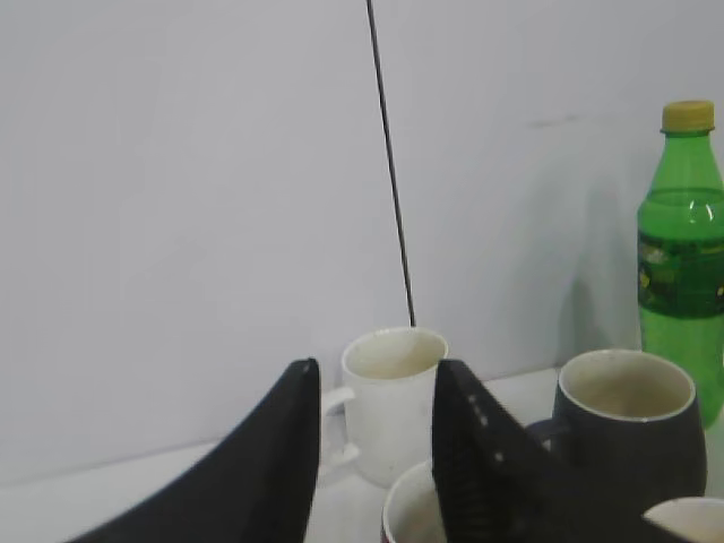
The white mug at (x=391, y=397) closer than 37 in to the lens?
yes
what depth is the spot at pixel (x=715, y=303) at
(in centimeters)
38.5 cm
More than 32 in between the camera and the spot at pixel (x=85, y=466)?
no
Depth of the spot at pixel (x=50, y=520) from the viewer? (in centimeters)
42.2 cm
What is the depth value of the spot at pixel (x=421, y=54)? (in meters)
0.430 m
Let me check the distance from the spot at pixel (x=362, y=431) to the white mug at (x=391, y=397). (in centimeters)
4.1 cm
